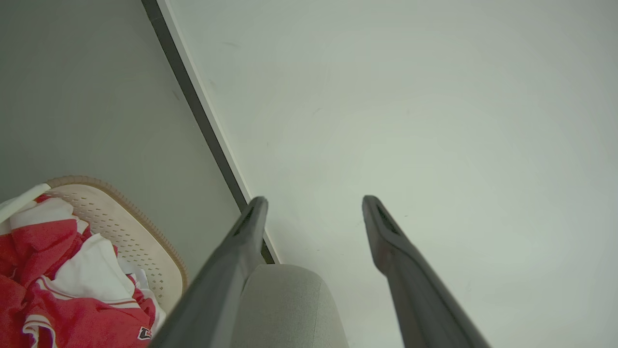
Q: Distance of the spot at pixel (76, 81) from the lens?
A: ~41.3 centimeters.
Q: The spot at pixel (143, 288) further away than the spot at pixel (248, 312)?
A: No.
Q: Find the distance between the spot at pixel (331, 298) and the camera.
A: ~72.3 centimeters.
